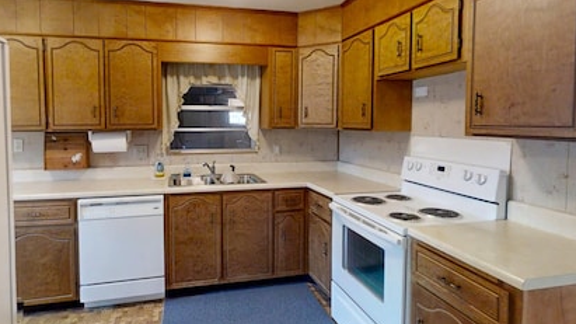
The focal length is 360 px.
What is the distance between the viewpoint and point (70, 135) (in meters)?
2.91

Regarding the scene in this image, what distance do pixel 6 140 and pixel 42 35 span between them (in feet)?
6.87

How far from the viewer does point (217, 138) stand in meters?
3.49

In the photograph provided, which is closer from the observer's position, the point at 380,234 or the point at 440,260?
the point at 440,260

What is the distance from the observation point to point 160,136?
3249 millimetres

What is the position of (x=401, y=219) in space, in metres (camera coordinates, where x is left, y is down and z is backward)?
(-0.58, 0.29, -2.01)

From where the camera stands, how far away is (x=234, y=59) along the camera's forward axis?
3120 millimetres

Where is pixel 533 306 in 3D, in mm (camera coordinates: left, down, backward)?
(-810, 476, -1354)

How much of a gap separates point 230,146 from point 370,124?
1.42 m

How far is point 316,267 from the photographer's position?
10.0ft

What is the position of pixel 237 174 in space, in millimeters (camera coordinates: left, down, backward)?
(500, 112, -3454)

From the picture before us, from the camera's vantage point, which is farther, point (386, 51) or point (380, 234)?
point (386, 51)

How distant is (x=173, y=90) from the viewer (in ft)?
10.6

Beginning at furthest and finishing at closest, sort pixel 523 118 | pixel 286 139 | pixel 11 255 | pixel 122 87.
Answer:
pixel 286 139 → pixel 122 87 → pixel 523 118 → pixel 11 255

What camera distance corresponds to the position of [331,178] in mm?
3320

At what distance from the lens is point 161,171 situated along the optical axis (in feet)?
10.4

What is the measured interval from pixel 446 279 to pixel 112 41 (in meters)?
2.77

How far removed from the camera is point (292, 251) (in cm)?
317

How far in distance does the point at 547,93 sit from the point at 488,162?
74cm

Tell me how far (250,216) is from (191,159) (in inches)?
33.6

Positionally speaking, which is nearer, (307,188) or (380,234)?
(380,234)

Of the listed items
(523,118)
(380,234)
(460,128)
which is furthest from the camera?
(460,128)

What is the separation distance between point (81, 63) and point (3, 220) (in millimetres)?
2081
